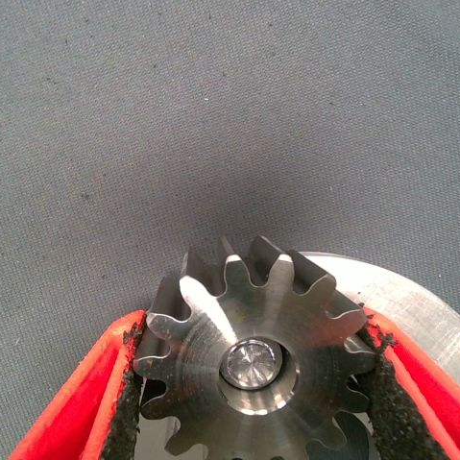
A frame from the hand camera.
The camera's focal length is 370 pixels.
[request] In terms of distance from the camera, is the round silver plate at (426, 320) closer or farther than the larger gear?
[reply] farther
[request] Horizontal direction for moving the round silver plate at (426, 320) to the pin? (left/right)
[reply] left
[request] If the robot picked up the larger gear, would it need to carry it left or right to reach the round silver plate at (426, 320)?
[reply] right
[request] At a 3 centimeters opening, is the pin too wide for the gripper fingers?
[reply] no
